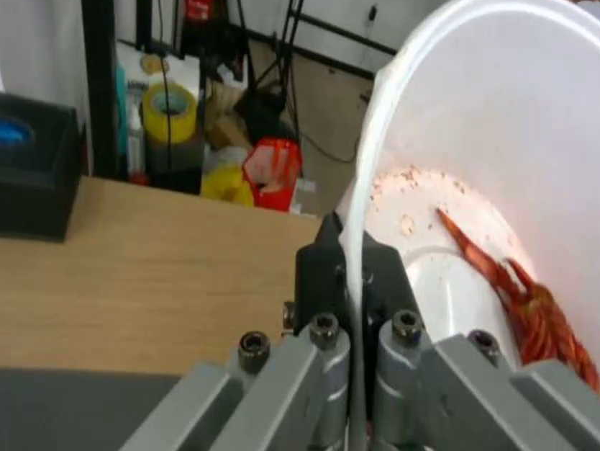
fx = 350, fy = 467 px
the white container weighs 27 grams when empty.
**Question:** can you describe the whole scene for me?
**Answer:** a gripper is pinching the rim of a white container that has a red crayfish and some reddish specks inside. below it is a light wooden table with a black box on the left. in the background there's a cluttered floor with a roll of yellow tape, red and yellow bags and some cables.

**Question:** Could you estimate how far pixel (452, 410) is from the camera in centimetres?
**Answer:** 7.8cm, roughly.

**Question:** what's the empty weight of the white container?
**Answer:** 27 grams

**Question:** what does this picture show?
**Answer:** it's a close-up view of a gripper holding a white tub with a red crayfish in it, over a wooden table.

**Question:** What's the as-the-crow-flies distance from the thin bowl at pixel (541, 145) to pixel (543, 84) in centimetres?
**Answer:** Best guess: 2.8cm.

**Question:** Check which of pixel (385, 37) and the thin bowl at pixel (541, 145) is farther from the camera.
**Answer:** Pixel (385, 37), it's more distant.

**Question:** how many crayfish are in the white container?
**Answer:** just one

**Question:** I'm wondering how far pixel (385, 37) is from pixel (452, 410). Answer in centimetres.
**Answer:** Around 313.8cm.

